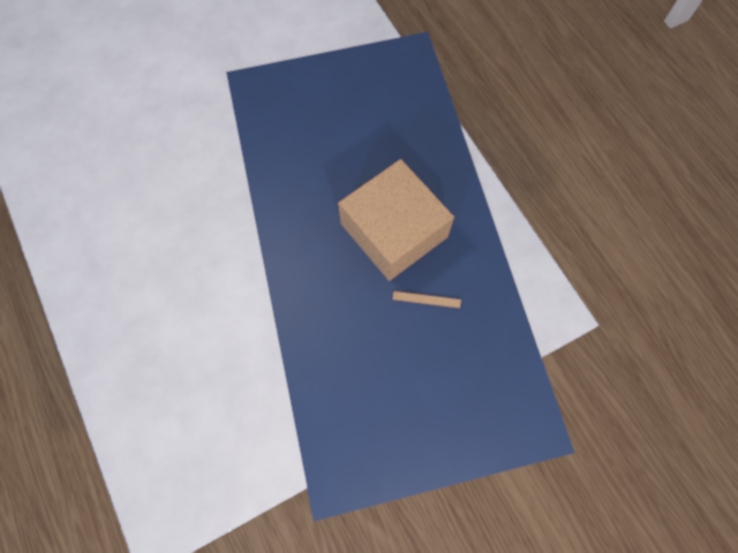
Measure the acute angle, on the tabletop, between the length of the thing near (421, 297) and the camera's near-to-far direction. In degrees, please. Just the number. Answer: 82
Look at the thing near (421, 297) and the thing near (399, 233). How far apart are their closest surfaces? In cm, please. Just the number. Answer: 1.7
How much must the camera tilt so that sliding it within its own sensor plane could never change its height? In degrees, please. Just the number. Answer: 19
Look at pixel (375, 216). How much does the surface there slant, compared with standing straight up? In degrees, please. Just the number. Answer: 90
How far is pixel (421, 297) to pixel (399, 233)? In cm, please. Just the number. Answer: 9.9
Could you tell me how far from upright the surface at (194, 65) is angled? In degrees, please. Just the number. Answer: 90
